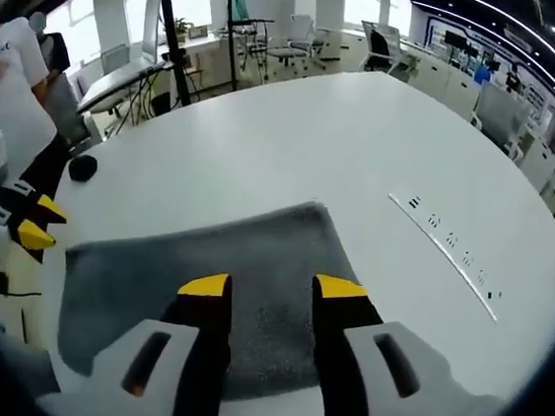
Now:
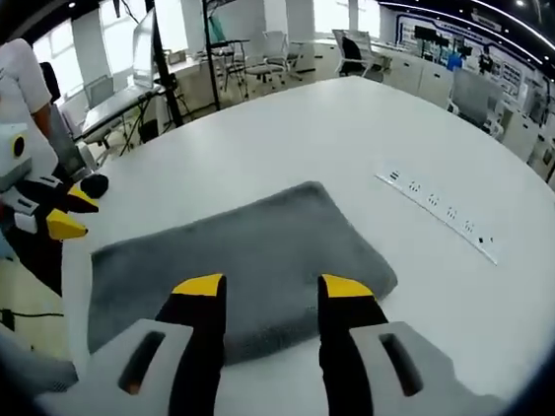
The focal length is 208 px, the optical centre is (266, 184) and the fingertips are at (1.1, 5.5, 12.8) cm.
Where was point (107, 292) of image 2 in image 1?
[81, 295]
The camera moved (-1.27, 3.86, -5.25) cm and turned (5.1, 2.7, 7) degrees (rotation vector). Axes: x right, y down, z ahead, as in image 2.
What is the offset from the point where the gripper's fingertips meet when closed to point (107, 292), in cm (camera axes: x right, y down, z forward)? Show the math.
Match in image 1: (81, 295)
Lens distortion: too large to triangulate
Depth by eye ≈ 17.5 cm
Right of the camera ≈ -19.6 cm
Down from the camera ≈ 13.5 cm
Offset = (right, down, depth) − fingertips = (-19.6, 13.5, 17.5) − (1.1, 5.5, 12.8) = (-20.7, 8.0, 4.7) cm
Would closing now pinch that exact spot? no
